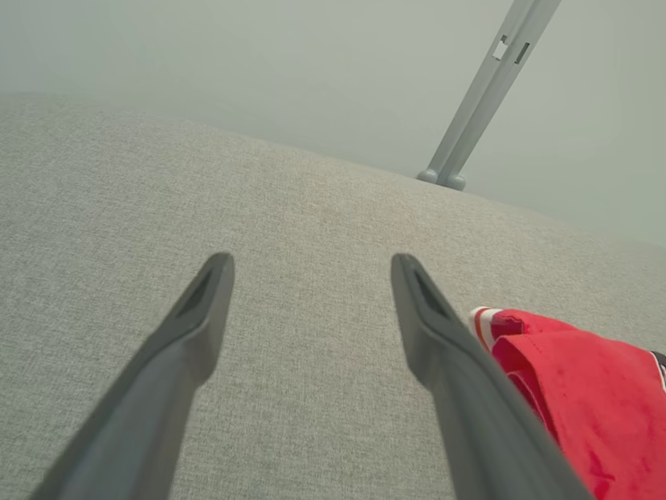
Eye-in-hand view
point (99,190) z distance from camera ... 27.8 cm
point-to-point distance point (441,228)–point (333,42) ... 37.7 cm
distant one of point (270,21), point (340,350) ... point (270,21)
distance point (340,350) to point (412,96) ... 53.2 cm
